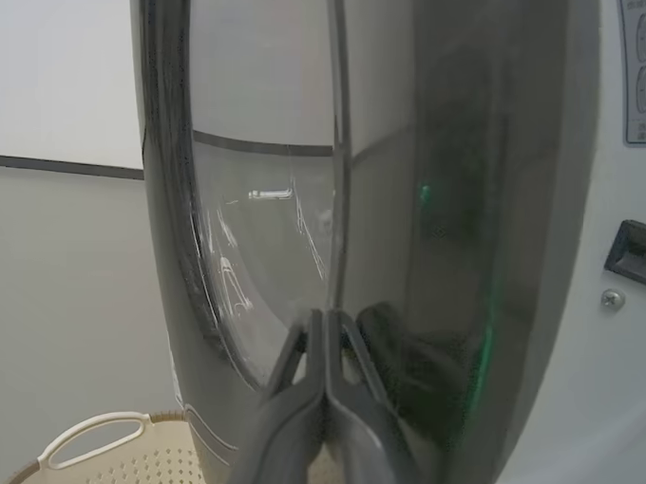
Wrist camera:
Comparing how far the spot at pixel <14, 397> and the spot at pixel <107, 475> are from the camera, the nearer is the spot at pixel <107, 475>.
The actual distance between the spot at pixel <107, 475> and the spot at pixel <95, 341> is close to 32.7 centimetres.
The depth at the spot at pixel <120, 405> is 62.9 centimetres.
Measured from the camera, the spot at pixel <28, 289> is 85.5 centimetres away.
Of the spot at pixel <95, 341> and the spot at pixel <81, 441>, the lower depth value goes to the spot at pixel <81, 441>.
The range from the camera to the spot at pixel <104, 430> is 46.8 centimetres.
